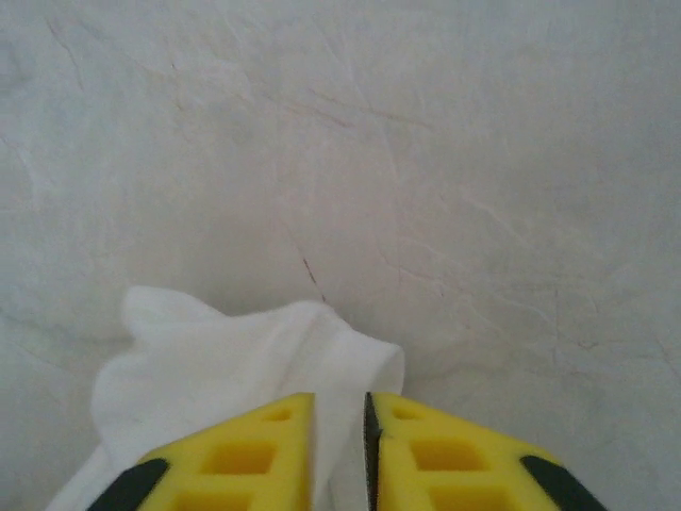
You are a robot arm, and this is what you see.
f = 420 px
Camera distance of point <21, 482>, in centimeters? Somewhere near 19.6 centimeters.
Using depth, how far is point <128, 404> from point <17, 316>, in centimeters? It comes to 10.3 centimeters.
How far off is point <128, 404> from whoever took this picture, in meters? The depth is 0.148 meters.
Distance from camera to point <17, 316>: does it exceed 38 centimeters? no
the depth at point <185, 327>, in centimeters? I'd say 14.2 centimeters.
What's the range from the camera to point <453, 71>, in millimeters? That's 128 millimeters.
